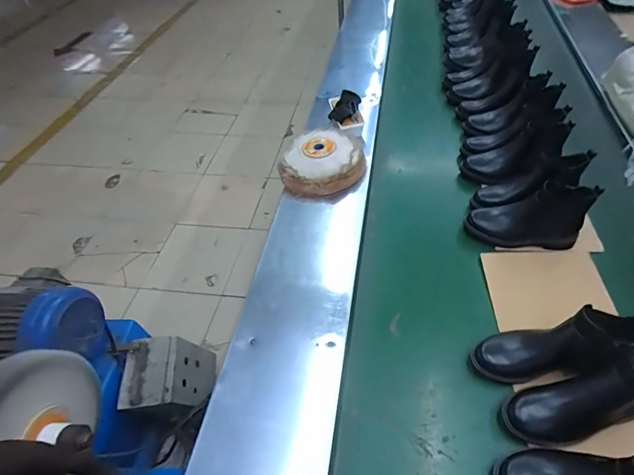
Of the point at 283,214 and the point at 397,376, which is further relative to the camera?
the point at 283,214

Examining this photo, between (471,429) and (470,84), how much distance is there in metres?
1.049

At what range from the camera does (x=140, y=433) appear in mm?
1195

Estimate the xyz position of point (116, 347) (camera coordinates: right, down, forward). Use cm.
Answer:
(-60.6, 33.6, 119.9)

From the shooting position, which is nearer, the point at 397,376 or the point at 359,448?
the point at 359,448

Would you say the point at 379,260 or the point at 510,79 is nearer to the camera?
the point at 379,260

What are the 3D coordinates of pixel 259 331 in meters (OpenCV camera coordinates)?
(-0.114, 0.191, 0.771)

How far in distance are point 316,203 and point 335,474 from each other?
0.616m

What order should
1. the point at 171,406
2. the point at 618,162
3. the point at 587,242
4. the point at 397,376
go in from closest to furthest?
the point at 397,376 → the point at 587,242 → the point at 618,162 → the point at 171,406

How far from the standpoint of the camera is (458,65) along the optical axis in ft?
4.337

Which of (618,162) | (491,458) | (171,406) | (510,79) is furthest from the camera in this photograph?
(171,406)

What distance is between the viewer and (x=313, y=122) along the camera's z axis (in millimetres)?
1229

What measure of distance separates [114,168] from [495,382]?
2349mm

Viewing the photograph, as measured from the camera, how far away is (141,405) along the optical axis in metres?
1.106

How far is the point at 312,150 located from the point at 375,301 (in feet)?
1.540

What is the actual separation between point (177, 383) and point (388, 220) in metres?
0.797

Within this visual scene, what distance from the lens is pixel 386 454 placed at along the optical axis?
0.620 m

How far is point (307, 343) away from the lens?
0.733m

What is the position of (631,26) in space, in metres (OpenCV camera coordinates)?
(1.317, -0.885, 1.435)

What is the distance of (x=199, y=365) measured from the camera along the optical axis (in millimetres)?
1305

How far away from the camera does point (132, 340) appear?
122.9 centimetres

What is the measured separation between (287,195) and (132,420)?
0.808 meters

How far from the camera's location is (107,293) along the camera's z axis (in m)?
1.722
